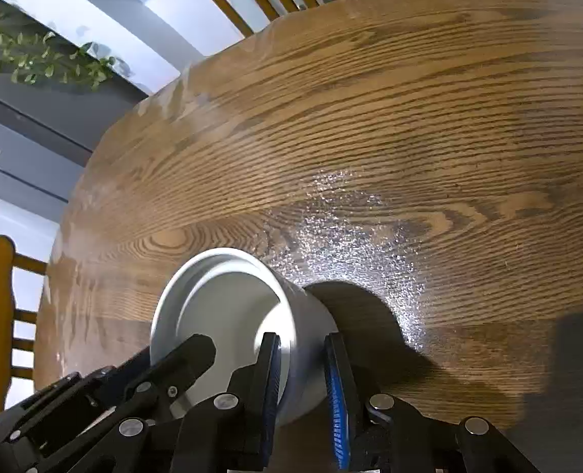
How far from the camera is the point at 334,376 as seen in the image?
8.7 centimetres

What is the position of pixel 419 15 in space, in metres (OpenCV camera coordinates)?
(0.099, -0.179, 0.190)

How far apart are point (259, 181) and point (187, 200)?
73 millimetres

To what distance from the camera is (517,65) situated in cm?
13.7

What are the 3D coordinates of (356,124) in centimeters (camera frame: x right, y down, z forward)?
(3.9, -6.9, 18.2)

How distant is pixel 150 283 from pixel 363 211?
17.8 centimetres

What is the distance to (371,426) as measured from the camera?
6.7cm

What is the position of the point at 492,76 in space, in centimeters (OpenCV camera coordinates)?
(12.0, -10.0, 14.4)

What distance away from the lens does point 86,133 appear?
3.027ft

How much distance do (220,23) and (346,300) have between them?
120.6cm

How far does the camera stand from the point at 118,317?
251 millimetres

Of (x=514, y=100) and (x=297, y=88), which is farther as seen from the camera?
(x=297, y=88)

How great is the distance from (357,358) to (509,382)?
0.071 m

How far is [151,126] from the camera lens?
346 millimetres

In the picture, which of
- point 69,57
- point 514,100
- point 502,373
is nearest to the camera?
point 502,373

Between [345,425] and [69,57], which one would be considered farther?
[69,57]

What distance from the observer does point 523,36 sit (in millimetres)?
139

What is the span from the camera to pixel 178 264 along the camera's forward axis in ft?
0.733

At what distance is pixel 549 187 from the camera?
0.112m

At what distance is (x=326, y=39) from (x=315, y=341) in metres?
0.242

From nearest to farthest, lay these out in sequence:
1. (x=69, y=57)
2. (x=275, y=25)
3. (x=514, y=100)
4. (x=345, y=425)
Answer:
(x=345, y=425), (x=514, y=100), (x=275, y=25), (x=69, y=57)

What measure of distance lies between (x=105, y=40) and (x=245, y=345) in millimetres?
1212

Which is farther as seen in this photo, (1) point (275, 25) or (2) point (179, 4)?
(2) point (179, 4)
